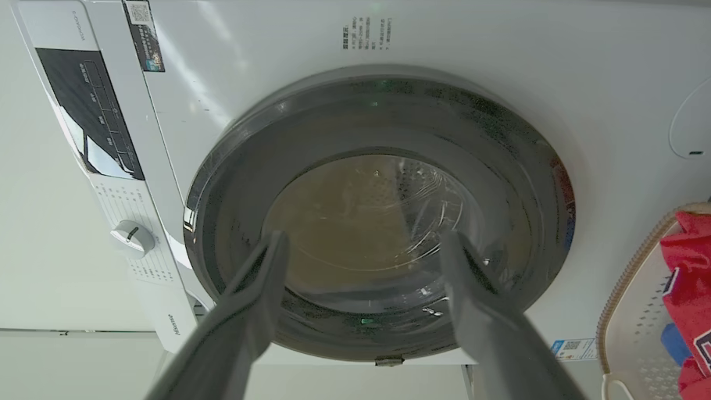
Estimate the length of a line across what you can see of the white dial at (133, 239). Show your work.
True size ≈ 5.3 cm
Endpoints: (118, 224), (146, 252)
Size in pixels = sqrt((146 - 118)^2 + (252 - 224)^2) = 40 px
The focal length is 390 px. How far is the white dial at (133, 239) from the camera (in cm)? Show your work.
Depth = focal length * true size / size in pixels = 390 * 5.3 / 40 = 51.7 cm
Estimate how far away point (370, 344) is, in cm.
63.7
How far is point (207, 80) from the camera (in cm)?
39.4
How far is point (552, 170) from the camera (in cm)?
40.8
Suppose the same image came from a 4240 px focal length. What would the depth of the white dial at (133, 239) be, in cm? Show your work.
Depth = focal length * true size / size in pixels = 4240 * 5.3 / 40 = 561.8 cm
